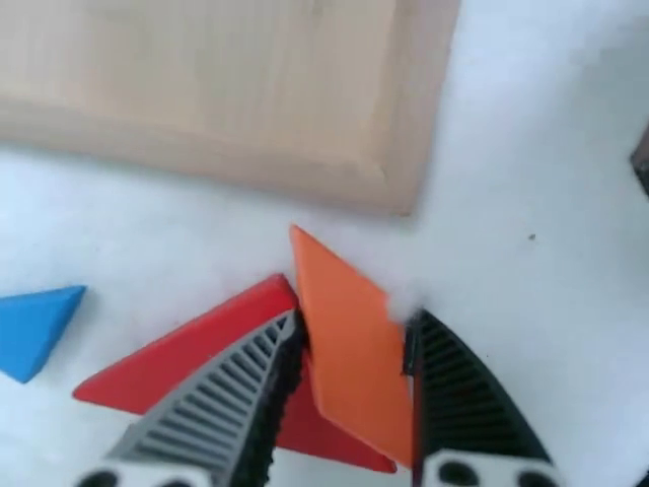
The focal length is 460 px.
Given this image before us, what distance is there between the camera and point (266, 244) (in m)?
0.119

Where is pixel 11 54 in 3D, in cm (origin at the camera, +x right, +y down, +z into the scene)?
(-7.3, -4.5, 10.7)

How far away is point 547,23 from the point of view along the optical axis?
100 millimetres

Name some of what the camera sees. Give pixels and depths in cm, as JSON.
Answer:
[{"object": "red triangle", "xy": [183, 365], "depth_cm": 13.0}, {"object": "light blue triangle", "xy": [35, 324], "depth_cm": 12.7}, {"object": "square wooden tray", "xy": [254, 167], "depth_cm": 11.3}]

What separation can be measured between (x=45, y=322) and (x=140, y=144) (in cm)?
5.8

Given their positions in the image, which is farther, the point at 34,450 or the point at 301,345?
the point at 34,450

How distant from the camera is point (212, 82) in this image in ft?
0.351

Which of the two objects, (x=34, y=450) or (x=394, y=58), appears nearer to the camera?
(x=394, y=58)

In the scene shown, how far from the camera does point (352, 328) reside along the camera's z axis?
0.119 metres

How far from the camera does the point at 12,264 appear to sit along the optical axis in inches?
4.93

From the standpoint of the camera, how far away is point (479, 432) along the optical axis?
8.5cm

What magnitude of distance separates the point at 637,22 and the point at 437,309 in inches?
3.13

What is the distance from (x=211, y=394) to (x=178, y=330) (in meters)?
0.038

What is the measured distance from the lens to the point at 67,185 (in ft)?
0.384

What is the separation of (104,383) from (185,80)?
3.42 inches

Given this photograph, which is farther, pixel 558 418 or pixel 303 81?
pixel 558 418

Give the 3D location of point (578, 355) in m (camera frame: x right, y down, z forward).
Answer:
(0.069, 0.030, 0.125)

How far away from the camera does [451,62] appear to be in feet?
0.339
